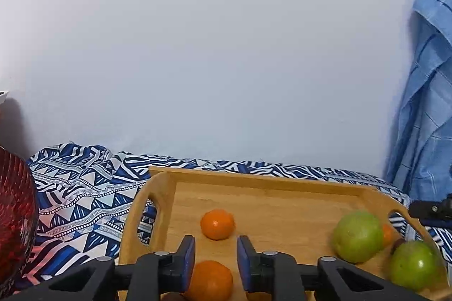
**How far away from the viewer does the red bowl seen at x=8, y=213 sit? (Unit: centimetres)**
22.1 cm.

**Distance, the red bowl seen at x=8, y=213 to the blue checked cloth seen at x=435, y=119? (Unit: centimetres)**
80.0 cm.

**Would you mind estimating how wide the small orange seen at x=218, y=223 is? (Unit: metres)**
0.035 m.

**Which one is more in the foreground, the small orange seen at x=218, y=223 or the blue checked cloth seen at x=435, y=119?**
The small orange.

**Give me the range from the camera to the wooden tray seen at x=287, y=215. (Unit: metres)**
0.332 m.

